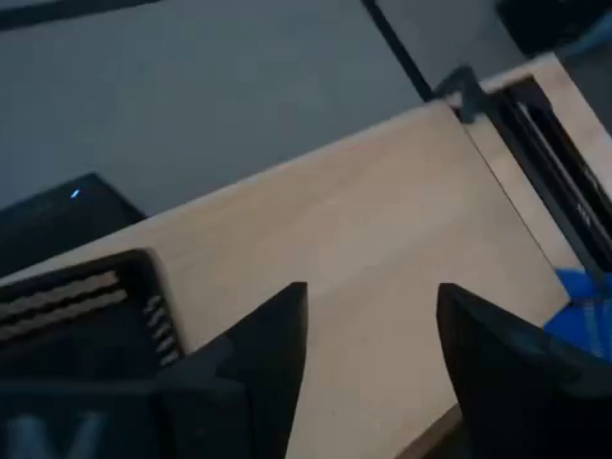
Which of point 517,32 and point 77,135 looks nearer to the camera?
point 77,135

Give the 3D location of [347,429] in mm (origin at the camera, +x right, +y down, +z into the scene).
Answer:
(24, 114, 232)

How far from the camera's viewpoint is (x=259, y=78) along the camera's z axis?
1.289 metres

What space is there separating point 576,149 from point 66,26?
1264mm

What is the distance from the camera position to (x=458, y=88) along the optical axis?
319 mm

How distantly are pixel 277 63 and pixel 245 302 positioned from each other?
1.239m

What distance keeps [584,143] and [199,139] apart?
0.930 metres

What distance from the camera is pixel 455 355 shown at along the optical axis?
0.091 m

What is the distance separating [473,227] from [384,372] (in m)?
0.126

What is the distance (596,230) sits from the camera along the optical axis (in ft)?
1.716

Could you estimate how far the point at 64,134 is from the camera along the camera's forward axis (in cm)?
107.9

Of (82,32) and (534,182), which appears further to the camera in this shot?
(82,32)

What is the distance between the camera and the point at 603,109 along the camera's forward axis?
1.778 m

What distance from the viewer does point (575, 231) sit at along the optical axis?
1.696 ft

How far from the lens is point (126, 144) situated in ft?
3.642

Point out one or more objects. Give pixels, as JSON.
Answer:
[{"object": "black basket", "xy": [46, 313]}]

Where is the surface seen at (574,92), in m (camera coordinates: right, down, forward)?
(0.404, -0.207, 0.585)

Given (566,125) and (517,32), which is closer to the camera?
(566,125)
